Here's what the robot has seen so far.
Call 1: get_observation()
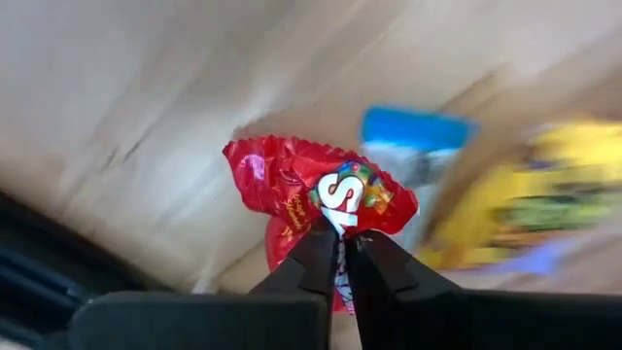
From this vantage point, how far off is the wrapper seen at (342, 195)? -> The camera is 9.8 cm from the wrapper seen at (342, 195).
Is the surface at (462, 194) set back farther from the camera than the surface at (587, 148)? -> Yes.
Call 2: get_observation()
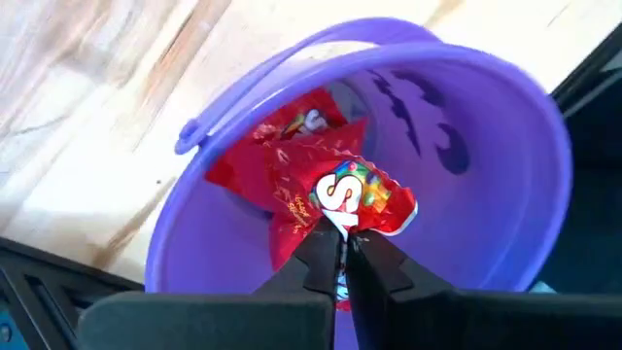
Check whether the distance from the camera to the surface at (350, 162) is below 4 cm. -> No.
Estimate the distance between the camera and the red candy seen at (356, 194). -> It's about 10.0 cm away.
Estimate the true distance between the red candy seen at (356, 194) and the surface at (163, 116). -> I get 12.6 cm.
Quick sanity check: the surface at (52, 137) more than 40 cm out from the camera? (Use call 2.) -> No.
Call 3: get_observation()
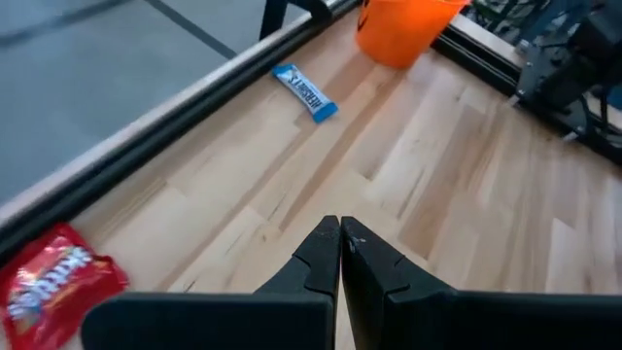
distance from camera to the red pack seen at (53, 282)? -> That's 21.2 cm.
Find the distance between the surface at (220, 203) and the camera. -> 29.1 cm.
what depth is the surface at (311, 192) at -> That's 32.5 cm.
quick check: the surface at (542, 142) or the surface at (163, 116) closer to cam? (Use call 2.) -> The surface at (542, 142) is closer.
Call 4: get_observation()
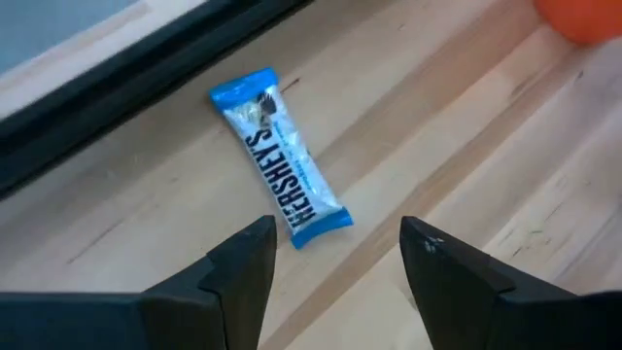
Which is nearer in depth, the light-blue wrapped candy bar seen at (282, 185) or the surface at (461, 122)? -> The light-blue wrapped candy bar seen at (282, 185), I think.
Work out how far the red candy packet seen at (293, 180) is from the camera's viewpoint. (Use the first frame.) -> It's about 10.1 cm away.
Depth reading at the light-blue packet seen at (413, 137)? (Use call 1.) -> About 10.7 cm from the camera.
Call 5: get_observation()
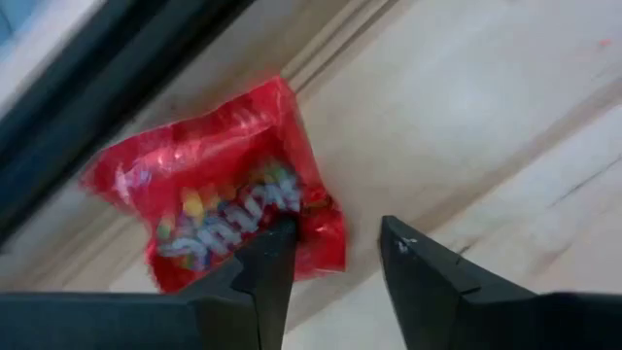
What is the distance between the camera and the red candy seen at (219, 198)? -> Estimated at 9.7 cm.
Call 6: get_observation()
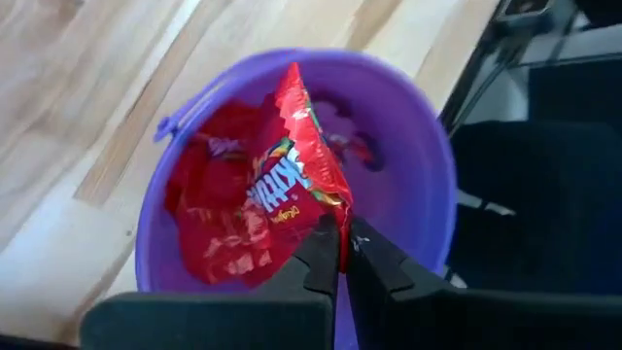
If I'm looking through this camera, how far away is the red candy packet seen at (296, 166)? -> Somewhere near 11.1 cm.
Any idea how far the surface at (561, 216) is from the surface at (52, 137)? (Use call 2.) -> Approximately 23.5 cm.
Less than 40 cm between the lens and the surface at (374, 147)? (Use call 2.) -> Yes.
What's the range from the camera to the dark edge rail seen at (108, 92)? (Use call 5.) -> Maybe 9.7 cm.
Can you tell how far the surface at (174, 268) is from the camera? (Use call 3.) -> Somewhere near 25.1 cm.
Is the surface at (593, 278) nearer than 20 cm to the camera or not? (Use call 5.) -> Yes.
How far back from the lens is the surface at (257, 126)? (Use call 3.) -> It's roughly 34.9 cm from the lens.
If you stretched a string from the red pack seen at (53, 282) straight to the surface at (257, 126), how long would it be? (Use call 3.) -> Looks like 21.9 cm.
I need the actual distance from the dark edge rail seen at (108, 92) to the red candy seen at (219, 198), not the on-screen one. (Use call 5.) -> Around 4.8 cm, point to point.
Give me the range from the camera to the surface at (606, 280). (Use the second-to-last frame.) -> The camera is 10.8 cm from the surface at (606, 280).
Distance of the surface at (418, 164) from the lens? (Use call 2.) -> I'd estimate 17.3 cm.
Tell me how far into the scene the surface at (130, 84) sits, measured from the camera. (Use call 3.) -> Roughly 139.7 cm.
